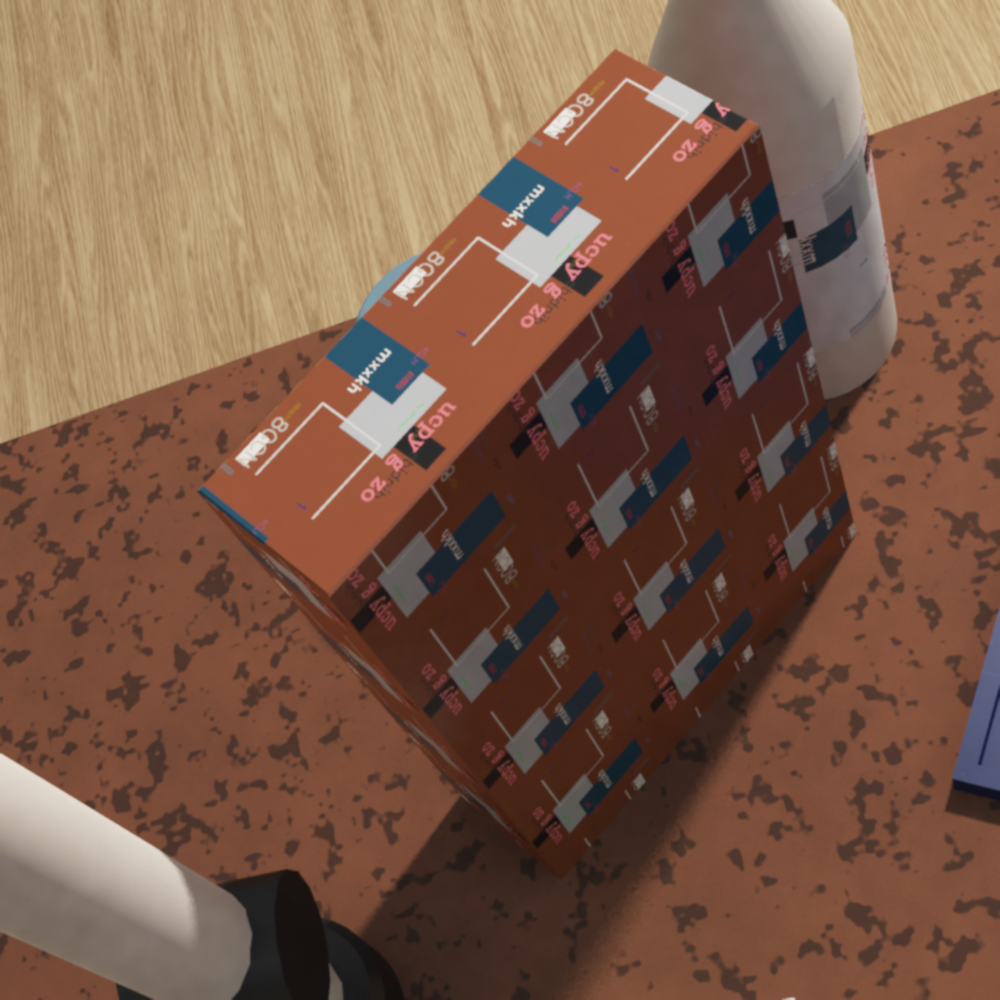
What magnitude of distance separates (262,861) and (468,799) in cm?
9.7

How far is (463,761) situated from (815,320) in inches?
10.06

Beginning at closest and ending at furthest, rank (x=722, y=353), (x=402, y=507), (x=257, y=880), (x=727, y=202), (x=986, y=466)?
(x=402, y=507)
(x=727, y=202)
(x=722, y=353)
(x=257, y=880)
(x=986, y=466)

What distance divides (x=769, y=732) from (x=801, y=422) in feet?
0.47

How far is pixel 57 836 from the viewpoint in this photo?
52.5 cm

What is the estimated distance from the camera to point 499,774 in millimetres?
673

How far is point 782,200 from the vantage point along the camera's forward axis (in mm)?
712

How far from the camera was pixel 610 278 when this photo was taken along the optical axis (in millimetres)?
557

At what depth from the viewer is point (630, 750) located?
749 millimetres

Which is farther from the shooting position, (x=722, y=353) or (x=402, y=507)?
(x=722, y=353)

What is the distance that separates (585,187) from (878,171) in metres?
0.35

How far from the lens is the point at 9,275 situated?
186.1 cm

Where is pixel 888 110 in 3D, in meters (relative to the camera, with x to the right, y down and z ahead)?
(0.342, -0.343, 1.671)

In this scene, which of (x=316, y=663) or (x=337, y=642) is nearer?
(x=337, y=642)

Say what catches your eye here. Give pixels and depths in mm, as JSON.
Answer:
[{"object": "box", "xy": [562, 461], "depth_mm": 589}]

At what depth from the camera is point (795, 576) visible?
779mm

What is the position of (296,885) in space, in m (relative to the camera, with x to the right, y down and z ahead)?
(-0.073, 0.138, 0.682)

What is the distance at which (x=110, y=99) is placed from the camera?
76.24 inches
